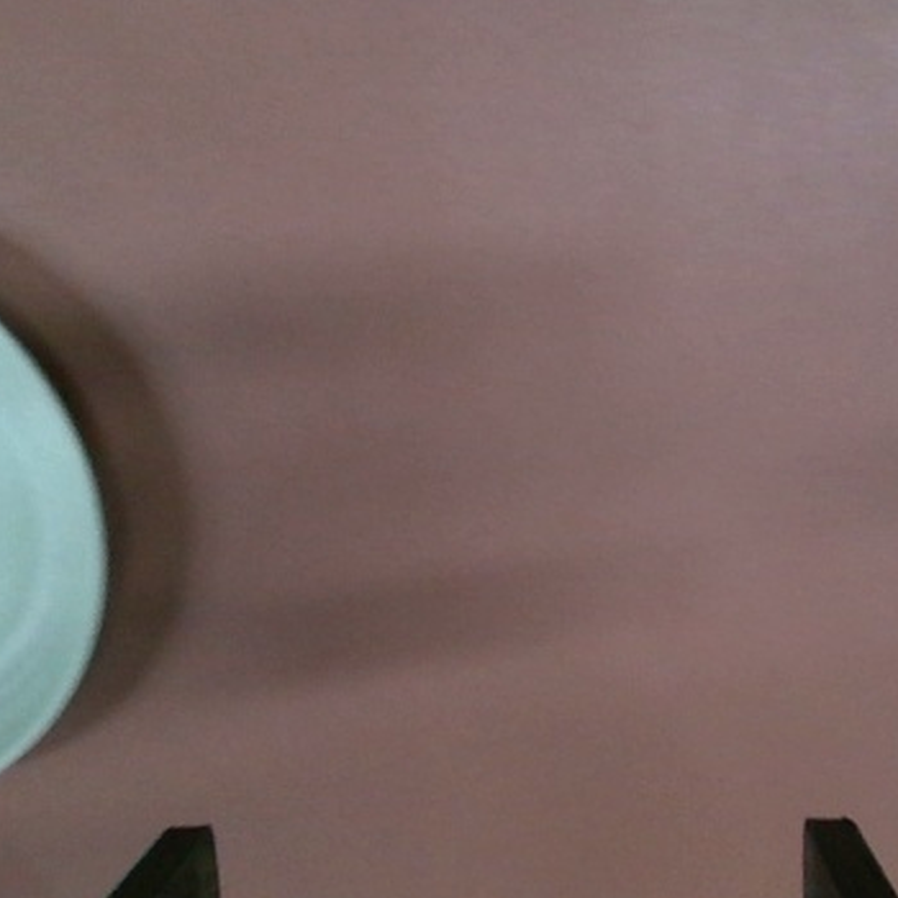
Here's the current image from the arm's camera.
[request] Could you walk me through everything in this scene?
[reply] A plain, brownish-pink surface fills most of the view, with soft shadows across it. Part of a pale green, plate-like round object comes in from the left edge. Two dark gripper tips poke up at the bottom, one towards each side.
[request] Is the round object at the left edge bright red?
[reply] No, the round object at the left edge is a pale mint green.
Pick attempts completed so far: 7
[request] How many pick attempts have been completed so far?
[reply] So far, 7 pick attempts have been completed.
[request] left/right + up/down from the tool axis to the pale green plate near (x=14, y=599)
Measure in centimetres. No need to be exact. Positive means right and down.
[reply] -17, +0
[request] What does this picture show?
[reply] It shows a mostly bare brownish-pink surface with part of a pale green round dish at the left and two dark gripper tips at the bottom.
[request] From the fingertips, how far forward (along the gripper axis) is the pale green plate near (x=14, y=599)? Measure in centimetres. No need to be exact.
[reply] 16
